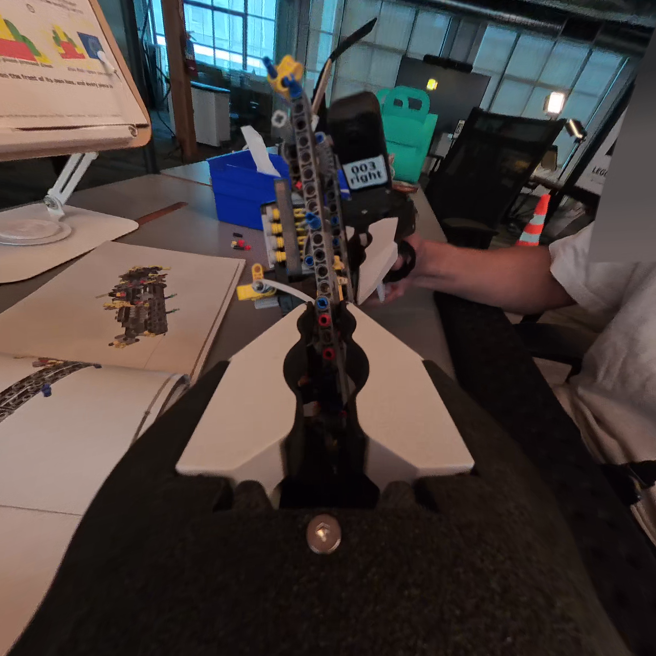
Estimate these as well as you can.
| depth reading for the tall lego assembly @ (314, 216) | 14.8 centimeters |
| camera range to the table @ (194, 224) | 52.5 centimeters |
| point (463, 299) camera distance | 43.7 centimeters |
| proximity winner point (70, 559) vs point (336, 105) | point (70, 559) |
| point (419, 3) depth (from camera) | 502.4 centimeters |
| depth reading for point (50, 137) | 29.6 centimeters |
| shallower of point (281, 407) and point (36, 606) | point (281, 407) |
